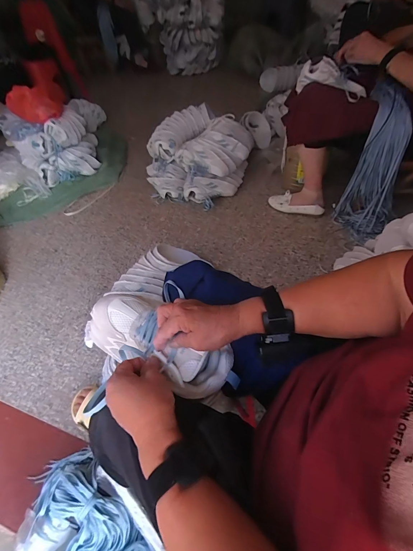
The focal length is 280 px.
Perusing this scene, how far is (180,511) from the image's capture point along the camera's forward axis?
0.766ft

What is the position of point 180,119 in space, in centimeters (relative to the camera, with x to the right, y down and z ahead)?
(-12.2, -72.2, 130.0)

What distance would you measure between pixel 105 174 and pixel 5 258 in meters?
0.649

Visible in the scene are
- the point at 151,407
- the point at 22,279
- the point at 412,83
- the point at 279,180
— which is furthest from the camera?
the point at 279,180

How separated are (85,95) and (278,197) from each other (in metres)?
2.107

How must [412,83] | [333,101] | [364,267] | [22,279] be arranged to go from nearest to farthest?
[364,267], [412,83], [333,101], [22,279]

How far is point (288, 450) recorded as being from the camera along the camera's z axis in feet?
0.933

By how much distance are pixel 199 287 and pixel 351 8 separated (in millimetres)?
1598

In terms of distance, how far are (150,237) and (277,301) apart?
3.098 feet

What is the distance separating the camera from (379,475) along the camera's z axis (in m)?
0.193

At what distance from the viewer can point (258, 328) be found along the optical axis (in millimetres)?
347

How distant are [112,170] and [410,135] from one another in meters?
1.311

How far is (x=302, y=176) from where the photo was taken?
3.830 feet

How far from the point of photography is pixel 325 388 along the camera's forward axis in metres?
0.294

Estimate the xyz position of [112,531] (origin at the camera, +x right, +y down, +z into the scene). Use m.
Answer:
(-0.174, 0.473, 0.521)

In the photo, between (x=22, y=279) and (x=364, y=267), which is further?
(x=22, y=279)

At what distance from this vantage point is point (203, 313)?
351 mm

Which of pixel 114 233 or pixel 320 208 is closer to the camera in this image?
pixel 320 208

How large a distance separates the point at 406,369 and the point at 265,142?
150.8cm

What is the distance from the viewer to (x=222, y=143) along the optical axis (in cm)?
120.9

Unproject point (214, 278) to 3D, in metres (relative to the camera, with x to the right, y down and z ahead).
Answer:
(0.014, 0.005, 0.501)

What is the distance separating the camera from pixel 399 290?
298 mm

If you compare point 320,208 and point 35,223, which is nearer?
point 320,208
